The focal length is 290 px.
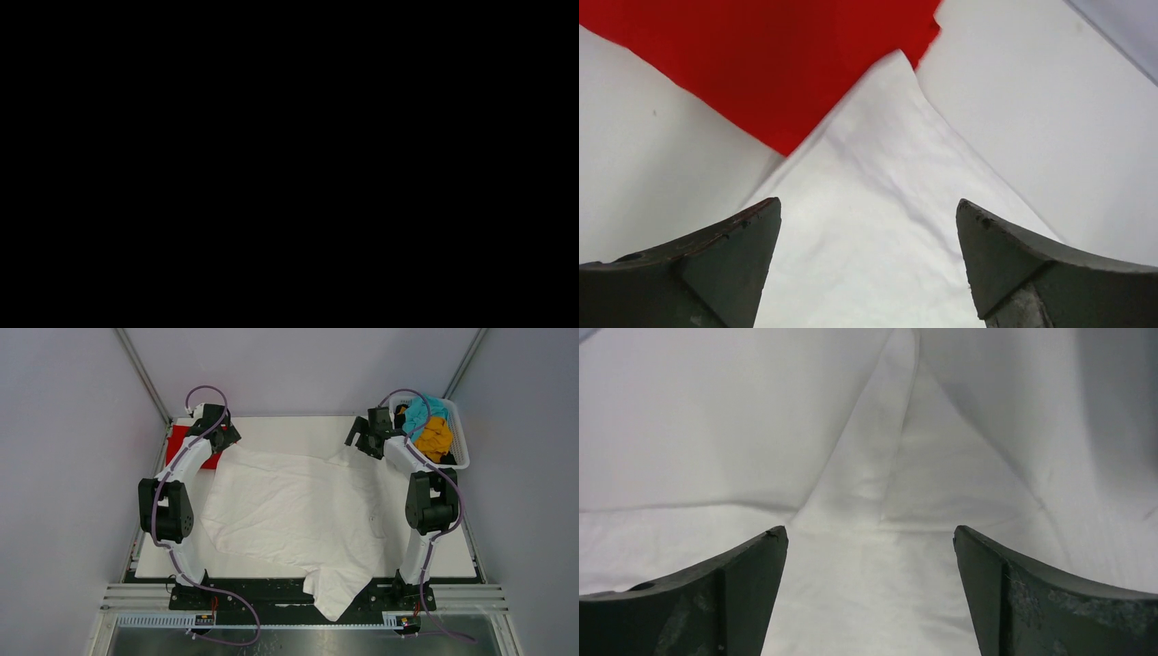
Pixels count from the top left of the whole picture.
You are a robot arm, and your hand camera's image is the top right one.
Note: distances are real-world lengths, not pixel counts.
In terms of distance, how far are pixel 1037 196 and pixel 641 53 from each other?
0.40 metres

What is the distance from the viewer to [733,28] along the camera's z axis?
223mm

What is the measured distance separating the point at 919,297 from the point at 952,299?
0.04m

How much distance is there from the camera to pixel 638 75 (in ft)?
0.78

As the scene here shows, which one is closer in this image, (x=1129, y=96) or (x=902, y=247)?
(x=902, y=247)

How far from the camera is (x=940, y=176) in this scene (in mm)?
300

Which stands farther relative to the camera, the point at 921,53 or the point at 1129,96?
the point at 1129,96

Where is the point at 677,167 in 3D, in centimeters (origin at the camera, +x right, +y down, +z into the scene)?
(-16.5, 0.0, 25.0)

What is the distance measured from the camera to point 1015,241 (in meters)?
0.09

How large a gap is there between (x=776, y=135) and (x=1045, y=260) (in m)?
0.22

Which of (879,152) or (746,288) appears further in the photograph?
(879,152)

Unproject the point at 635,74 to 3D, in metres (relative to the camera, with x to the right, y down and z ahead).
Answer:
(-0.191, -0.076, 0.237)

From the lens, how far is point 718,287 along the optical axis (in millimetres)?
90

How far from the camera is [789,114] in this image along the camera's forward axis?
24.6 centimetres

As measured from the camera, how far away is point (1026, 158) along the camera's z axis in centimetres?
31.8

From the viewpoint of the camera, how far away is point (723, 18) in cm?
22.1

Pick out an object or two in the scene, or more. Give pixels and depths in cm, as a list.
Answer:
- red t-shirt (749, 62): 23.1 cm

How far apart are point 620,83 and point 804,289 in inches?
9.36
